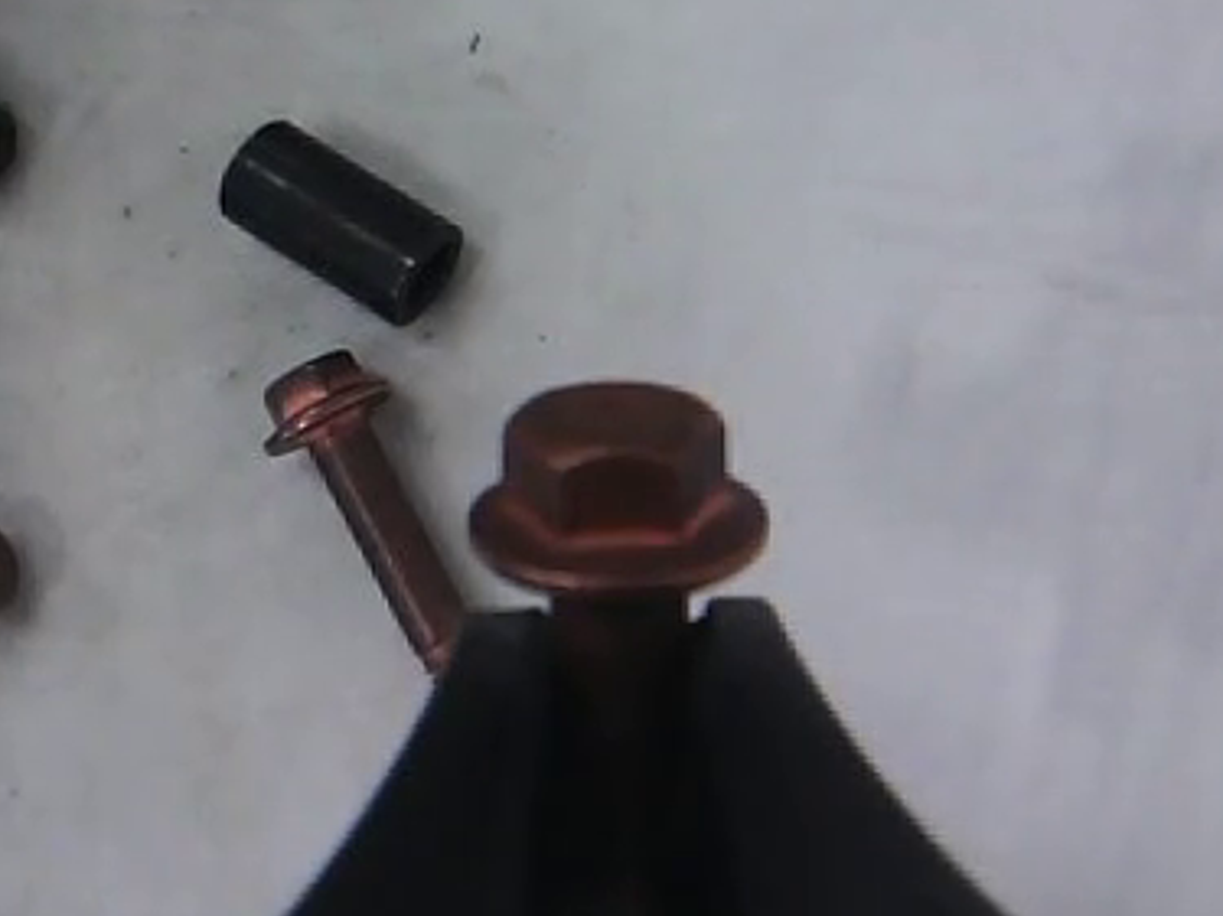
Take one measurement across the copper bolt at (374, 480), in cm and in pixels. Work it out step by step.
Physical span ≈ 4.2 cm
Opposite edges: (294, 371), (461, 600)
Span in pixels = sqrt((461 - 294)^2 + (600 - 371)^2) = 283 px
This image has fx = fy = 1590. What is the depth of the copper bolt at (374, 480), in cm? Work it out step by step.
Distance from the camera = focal length * physical span / span in pixels = 1590 * 4.2 / 283 = 23.6 cm
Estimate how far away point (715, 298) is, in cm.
23.8
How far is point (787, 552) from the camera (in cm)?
23.1
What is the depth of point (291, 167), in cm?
23.7
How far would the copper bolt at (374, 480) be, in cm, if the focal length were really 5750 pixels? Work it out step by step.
Distance from the camera = focal length * physical span / span in pixels = 5750 * 4.2 / 283 = 85.3 cm
